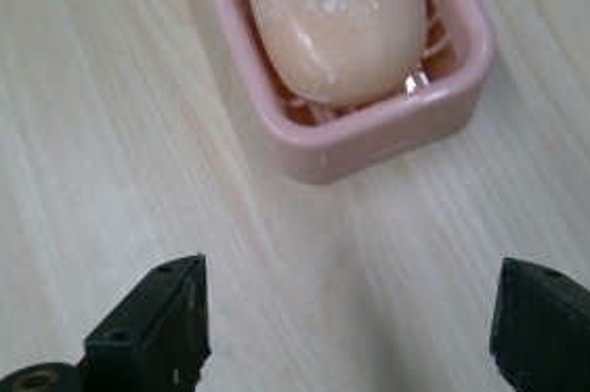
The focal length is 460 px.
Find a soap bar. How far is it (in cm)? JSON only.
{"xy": [345, 45], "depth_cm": 14.5}
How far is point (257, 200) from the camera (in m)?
0.18
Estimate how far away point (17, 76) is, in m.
0.20
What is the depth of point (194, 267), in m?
0.09
